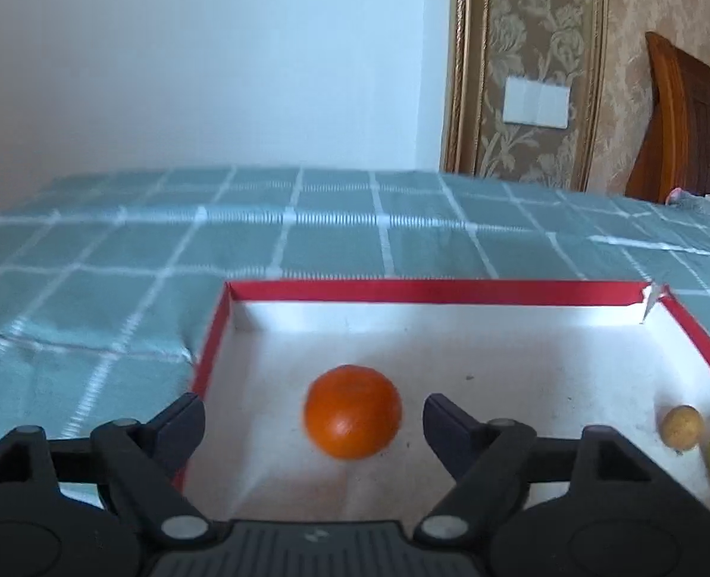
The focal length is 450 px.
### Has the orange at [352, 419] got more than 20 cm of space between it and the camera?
No.

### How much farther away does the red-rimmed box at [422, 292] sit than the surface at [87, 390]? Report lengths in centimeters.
Roughly 6.0 cm.

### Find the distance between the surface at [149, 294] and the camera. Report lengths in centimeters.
Roughly 29.6 cm.

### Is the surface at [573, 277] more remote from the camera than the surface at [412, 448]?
Yes.

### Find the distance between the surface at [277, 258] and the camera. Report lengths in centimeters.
Roughly 35.3 cm.

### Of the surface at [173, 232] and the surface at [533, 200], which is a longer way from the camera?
The surface at [533, 200].

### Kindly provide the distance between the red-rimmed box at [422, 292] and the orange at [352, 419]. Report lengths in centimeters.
Roughly 11.8 cm.

